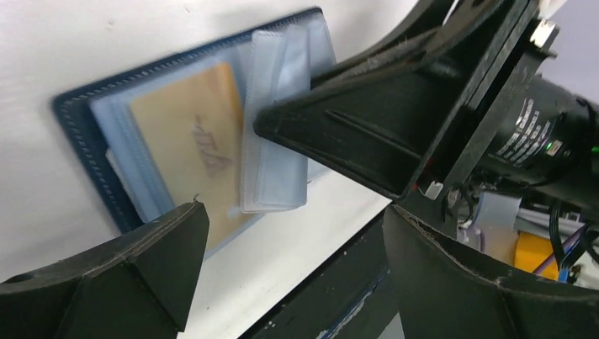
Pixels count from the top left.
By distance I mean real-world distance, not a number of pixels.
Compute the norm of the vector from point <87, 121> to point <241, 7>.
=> About 3.8 in
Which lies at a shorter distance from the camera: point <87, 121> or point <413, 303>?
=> Point <413, 303>
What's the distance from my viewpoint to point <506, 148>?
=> About 6.9 in
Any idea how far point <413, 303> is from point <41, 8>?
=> About 6.3 in
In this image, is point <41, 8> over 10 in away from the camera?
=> No
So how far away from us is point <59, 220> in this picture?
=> About 5.9 in
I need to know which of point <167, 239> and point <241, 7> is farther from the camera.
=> Point <241, 7>
